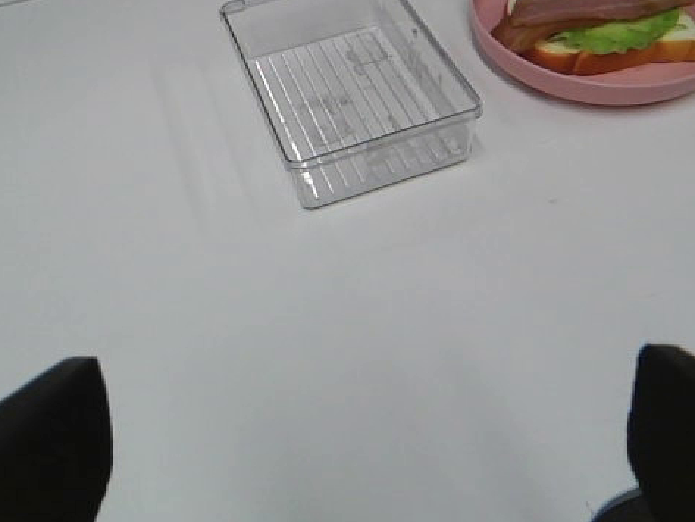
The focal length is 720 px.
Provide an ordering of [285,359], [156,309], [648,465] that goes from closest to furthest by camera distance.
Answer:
[648,465] < [285,359] < [156,309]

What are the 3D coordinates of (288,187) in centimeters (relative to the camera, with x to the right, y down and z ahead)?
(-4.0, -5.0, 48.8)

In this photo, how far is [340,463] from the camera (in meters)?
0.371

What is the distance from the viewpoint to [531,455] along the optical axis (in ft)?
1.202

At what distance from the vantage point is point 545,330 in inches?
16.07

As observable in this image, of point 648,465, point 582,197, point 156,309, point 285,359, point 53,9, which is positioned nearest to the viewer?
point 648,465

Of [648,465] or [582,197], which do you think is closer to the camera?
[648,465]

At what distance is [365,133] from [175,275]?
0.168 meters

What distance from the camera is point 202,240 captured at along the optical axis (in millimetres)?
465

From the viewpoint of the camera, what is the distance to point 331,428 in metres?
0.382

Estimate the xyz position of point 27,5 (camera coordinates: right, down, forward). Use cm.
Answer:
(-28.4, -22.7, 64.3)

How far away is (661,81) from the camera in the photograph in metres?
0.516

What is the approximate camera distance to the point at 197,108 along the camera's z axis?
1.786ft

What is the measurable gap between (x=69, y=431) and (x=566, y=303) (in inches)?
13.83

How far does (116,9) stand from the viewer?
24.81 inches

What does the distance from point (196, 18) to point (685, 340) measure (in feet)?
1.499

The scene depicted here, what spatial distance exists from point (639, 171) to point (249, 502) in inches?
12.53

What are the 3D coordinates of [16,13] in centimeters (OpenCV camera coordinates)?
(-28.9, -21.7, 63.5)

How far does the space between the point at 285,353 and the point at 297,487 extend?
75 millimetres

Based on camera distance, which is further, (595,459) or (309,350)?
(309,350)

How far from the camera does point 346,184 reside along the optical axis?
18.50 inches

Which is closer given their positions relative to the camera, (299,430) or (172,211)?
(299,430)

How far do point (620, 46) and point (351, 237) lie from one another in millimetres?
246
